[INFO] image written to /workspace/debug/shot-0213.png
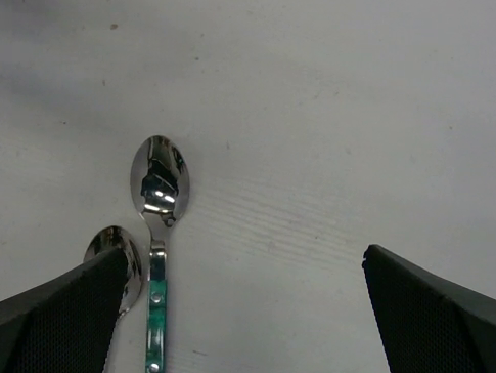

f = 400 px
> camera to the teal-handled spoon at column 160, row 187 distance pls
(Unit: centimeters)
26.8cm
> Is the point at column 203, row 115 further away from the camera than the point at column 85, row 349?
yes
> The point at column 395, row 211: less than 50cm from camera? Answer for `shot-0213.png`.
yes
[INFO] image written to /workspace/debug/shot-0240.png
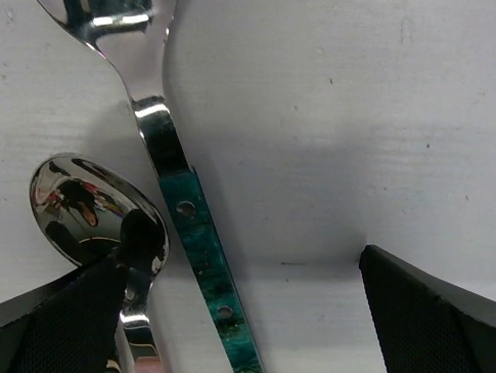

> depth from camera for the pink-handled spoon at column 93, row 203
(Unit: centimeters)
13.5cm
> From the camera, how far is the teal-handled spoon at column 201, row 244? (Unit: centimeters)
13.9cm
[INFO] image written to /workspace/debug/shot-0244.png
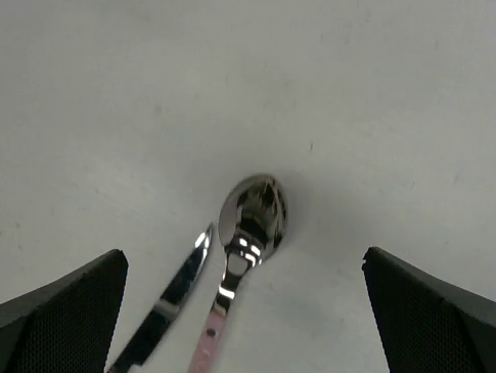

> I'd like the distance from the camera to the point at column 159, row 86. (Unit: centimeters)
25.7cm
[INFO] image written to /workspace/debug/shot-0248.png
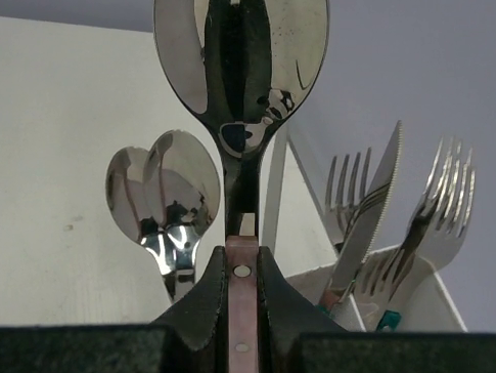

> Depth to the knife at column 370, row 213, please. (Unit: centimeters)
23.0cm
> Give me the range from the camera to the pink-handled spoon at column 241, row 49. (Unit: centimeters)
10.6cm
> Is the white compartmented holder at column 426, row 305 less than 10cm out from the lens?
no
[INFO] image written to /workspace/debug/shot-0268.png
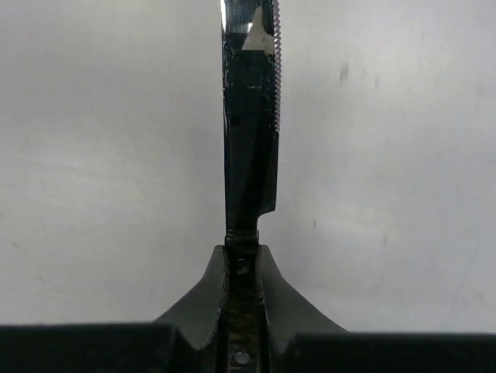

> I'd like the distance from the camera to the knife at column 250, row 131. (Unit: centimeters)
10.8cm
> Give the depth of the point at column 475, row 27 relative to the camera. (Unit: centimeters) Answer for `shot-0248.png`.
30.2cm
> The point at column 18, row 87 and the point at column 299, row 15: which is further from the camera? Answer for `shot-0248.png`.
the point at column 18, row 87
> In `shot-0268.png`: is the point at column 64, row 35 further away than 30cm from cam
no
